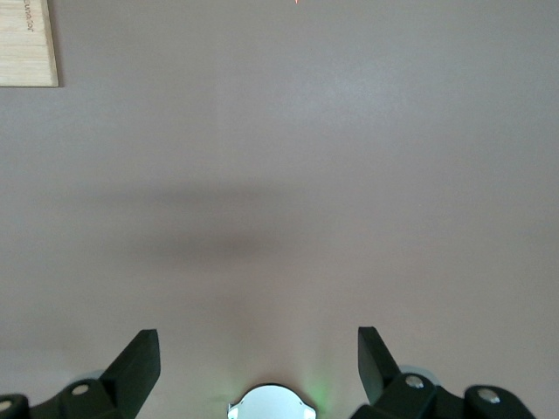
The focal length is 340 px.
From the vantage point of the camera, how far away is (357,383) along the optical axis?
714mm

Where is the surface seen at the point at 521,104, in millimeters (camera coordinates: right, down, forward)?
(414, -184, 577)

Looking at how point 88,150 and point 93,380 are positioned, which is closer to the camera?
point 93,380

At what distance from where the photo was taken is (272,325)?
690 mm

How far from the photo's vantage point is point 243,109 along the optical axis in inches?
23.46

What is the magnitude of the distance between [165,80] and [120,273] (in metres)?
0.384

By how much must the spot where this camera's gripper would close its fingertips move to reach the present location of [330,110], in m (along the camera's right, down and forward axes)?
(0.096, -0.236, 0.427)

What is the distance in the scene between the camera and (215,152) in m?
0.615

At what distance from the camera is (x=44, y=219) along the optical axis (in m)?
0.654

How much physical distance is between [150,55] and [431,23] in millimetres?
478

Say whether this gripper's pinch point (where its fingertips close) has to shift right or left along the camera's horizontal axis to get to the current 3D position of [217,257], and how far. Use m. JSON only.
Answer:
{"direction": "left", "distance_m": 0.115}

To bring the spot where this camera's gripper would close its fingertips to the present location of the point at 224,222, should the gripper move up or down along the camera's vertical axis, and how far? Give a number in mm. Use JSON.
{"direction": "up", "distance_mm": 38}

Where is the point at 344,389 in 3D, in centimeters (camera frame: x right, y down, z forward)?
(13.4, 38.3, 71.9)

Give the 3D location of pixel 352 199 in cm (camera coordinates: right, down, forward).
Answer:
(13.1, -2.1, 62.6)

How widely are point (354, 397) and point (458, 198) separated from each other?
1.539 feet

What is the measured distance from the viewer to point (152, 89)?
594mm

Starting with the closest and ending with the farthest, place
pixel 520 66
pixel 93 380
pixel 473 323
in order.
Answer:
1. pixel 93 380
2. pixel 520 66
3. pixel 473 323

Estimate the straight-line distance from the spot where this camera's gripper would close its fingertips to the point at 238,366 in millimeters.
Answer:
619

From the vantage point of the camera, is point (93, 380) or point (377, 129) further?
point (377, 129)

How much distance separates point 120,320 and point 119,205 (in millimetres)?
247

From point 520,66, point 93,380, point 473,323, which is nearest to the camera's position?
point 93,380

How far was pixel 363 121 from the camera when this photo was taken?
0.593m

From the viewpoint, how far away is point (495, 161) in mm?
601

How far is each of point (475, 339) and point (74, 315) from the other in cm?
82.8

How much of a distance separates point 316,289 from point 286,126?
1.047 feet

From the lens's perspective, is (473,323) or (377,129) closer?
(377,129)

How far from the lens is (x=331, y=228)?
640 mm
